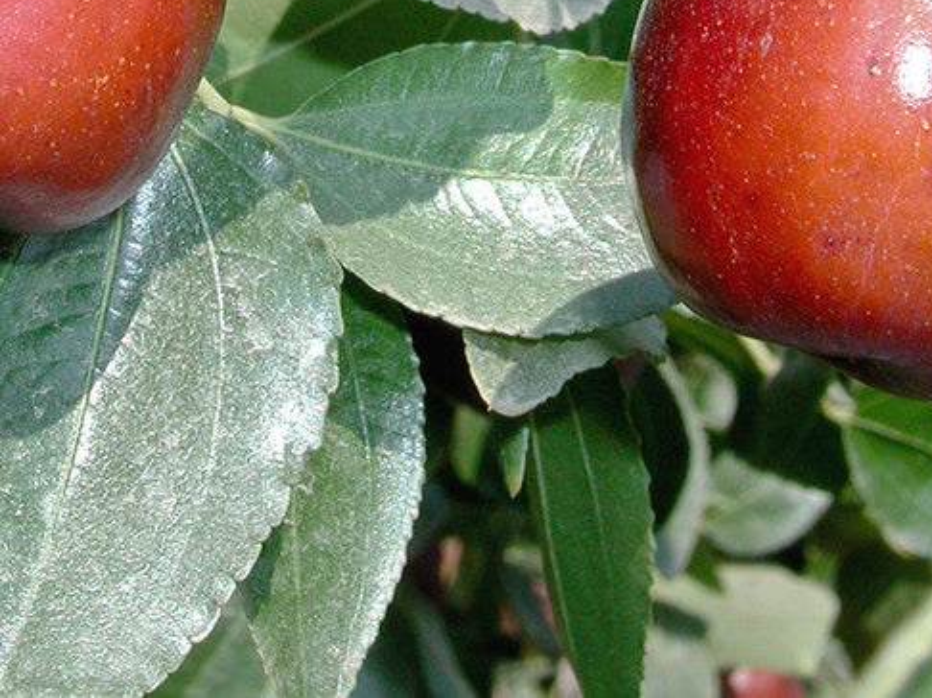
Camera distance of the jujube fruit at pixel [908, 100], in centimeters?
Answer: Maybe 15.8 cm.
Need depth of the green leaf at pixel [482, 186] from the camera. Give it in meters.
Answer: 0.187 m.
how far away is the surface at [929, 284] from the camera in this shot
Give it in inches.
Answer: About 6.3 in from the camera.
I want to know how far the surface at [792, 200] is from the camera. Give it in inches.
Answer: Looks like 6.3 in.
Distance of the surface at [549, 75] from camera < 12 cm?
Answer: Nope
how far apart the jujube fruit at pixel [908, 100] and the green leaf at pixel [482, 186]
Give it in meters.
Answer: ~0.041 m
